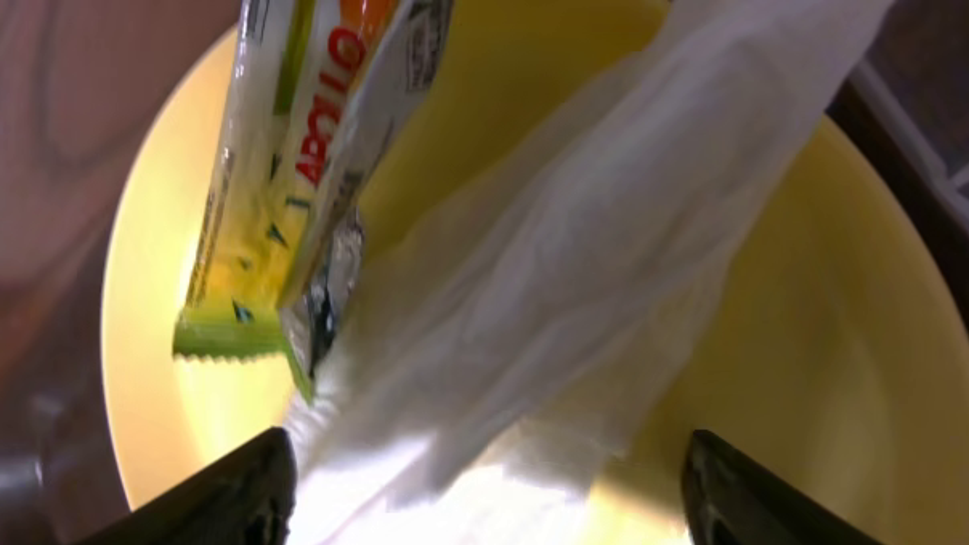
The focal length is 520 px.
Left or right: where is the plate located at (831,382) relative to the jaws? It's right for the plate located at (831,382).
